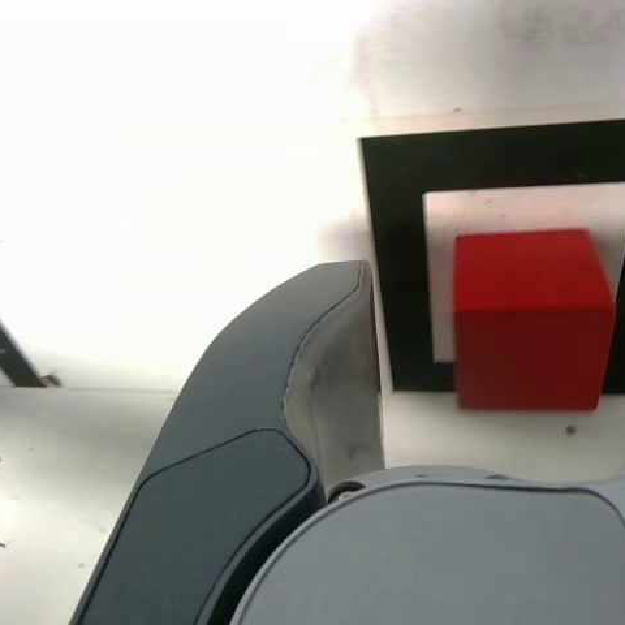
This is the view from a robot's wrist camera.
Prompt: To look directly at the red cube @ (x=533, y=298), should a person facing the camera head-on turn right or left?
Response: left

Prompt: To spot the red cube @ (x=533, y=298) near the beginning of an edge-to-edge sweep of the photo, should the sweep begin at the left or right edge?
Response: right

